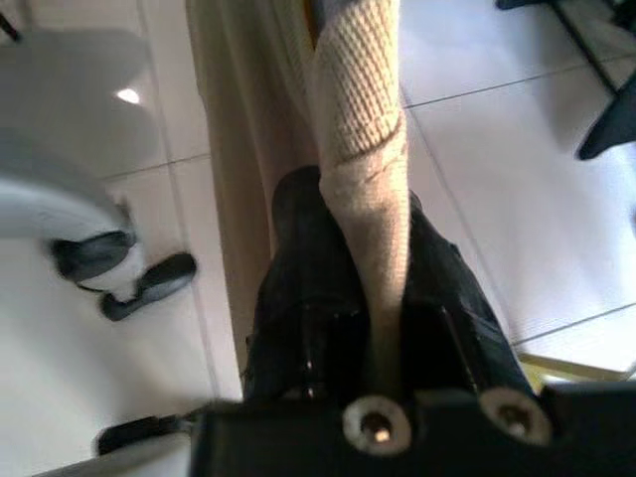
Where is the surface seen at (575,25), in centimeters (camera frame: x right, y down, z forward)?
(61.7, -49.9, 95.9)

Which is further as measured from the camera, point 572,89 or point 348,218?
point 572,89

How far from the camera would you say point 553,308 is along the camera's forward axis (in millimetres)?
723

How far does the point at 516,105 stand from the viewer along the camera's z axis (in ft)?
2.876

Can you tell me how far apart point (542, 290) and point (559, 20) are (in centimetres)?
68.7

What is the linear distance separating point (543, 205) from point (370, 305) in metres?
0.872

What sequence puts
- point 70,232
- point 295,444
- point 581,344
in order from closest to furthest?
1. point 295,444
2. point 70,232
3. point 581,344

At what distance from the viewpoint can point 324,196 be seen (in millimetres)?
65

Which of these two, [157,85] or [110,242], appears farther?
[157,85]

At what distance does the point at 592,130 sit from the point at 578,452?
3.138 ft

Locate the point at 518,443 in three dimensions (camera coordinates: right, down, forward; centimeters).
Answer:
(2.7, 2.9, 5.5)

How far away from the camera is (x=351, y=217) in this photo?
0.200ft

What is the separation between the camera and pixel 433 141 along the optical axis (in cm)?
84.9

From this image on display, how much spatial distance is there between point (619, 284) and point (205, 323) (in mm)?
764

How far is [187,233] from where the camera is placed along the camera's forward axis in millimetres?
770

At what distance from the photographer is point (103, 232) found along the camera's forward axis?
0.396 metres

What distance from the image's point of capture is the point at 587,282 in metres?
0.746

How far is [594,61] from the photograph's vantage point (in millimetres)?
918

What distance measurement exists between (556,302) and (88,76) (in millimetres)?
1096

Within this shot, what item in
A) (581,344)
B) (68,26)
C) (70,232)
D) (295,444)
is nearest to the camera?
(295,444)

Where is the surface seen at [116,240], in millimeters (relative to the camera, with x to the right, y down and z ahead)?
(-209, 8, 415)

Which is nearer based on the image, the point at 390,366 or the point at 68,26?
the point at 390,366

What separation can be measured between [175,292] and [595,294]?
0.770 metres
